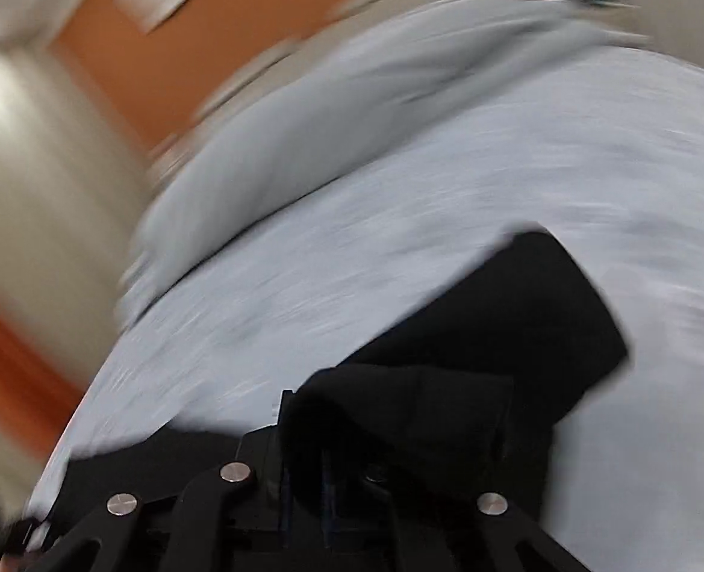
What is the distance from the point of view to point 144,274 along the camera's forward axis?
1016 millimetres

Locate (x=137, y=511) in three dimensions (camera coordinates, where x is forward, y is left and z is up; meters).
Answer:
(0.056, 0.043, -0.046)

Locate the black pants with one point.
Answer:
[491, 334]

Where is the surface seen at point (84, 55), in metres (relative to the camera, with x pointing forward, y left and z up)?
(1.592, 1.666, 1.558)

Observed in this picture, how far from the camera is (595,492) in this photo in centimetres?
16.3

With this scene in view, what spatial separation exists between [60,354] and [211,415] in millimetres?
1453

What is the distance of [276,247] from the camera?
0.755 m

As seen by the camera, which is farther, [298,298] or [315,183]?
[315,183]

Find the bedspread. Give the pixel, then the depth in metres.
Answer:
(612, 183), 0.338 metres

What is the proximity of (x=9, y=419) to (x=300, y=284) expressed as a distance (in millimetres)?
1477

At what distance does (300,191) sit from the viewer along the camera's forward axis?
0.886 metres

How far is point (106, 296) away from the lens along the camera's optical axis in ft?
5.337

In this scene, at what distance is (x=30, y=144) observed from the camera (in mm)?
1378

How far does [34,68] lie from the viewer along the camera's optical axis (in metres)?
1.429

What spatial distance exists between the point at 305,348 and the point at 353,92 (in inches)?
23.95

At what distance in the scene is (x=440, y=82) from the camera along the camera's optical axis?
0.780m

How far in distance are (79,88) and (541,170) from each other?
2.731 m

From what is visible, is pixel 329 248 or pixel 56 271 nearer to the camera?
pixel 329 248

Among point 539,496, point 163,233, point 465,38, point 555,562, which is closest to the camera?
point 555,562
